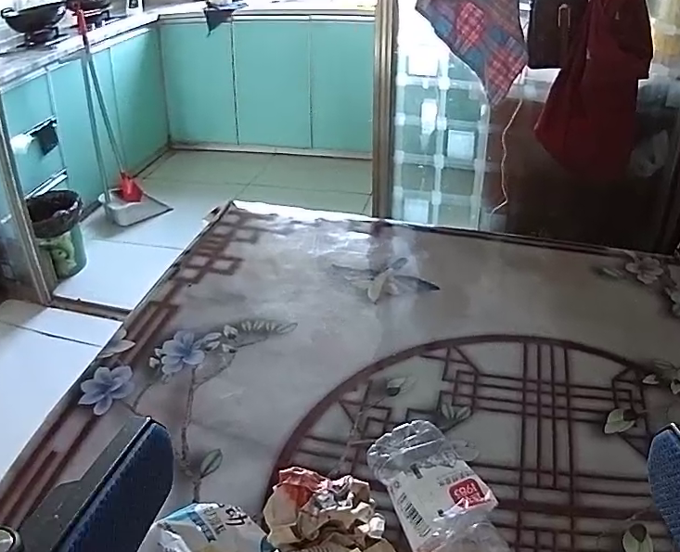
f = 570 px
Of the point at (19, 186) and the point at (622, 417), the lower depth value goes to the point at (622, 417).
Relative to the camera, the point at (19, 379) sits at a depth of 1.57 metres.
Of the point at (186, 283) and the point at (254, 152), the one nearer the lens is the point at (186, 283).
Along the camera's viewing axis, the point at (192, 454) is 0.47 metres out.
